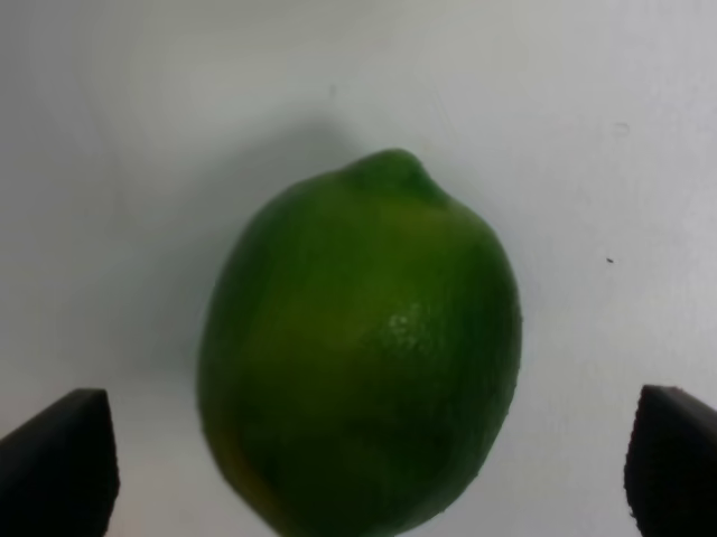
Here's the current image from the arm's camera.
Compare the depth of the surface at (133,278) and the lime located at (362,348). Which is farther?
I'd go with the surface at (133,278).
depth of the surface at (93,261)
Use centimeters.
Approximately 18cm.
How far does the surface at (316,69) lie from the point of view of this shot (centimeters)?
It's 17cm away.
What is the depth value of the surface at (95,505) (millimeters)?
The surface at (95,505) sits about 111mm away.
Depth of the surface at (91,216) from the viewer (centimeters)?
Estimated at 18cm.
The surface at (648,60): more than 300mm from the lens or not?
no
